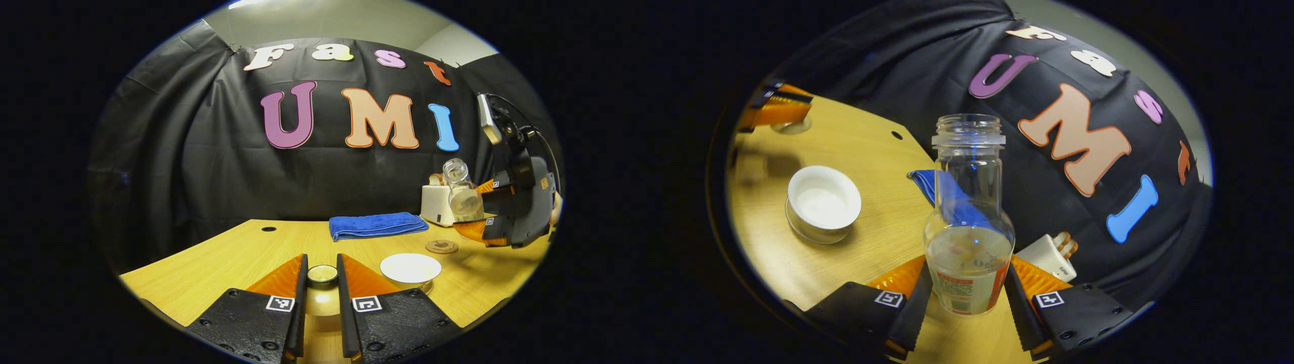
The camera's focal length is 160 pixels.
For the lid at pixel column 322, row 274 and the surface at column 345, row 241, whose distance to the camera is larger?
The surface at column 345, row 241
how much further is the surface at column 313, row 158 than the coaster at pixel column 441, row 246 from the cam
Use inches. Don't use digits.
Fifteen inches
So how much further back is the surface at column 218, row 159 than the surface at column 260, row 271, then, in inches? Don't use digits.
Thirteen inches
the camera and the surface at column 406, row 276 more than 3 inches apart?
Yes
Guess how far the surface at column 396, row 73 is from the lens. Use inches. Don't use digits.
Twenty-five inches
distance camera the surface at column 265, row 70
Use inches. Don't use digits.
Twenty-five inches
